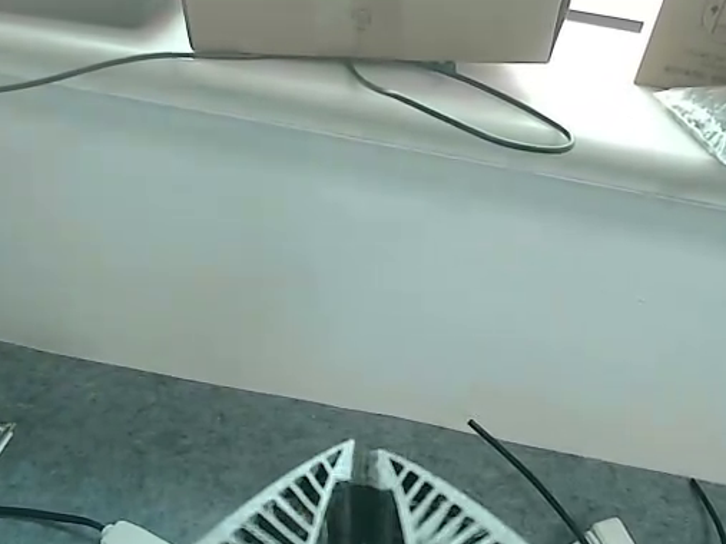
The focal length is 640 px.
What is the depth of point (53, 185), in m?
0.41
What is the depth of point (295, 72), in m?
0.32
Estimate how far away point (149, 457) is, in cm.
46.4
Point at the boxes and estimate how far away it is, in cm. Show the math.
Location: (374, 19)
Edges: (188, 27), (559, 27)
Apparent size = 559 - 188 = 371 px
Actual size ~ 17.9 cm
Depth = focal length * actual size / apparent size = 640 * 17.9 / 371 = 30.9 cm
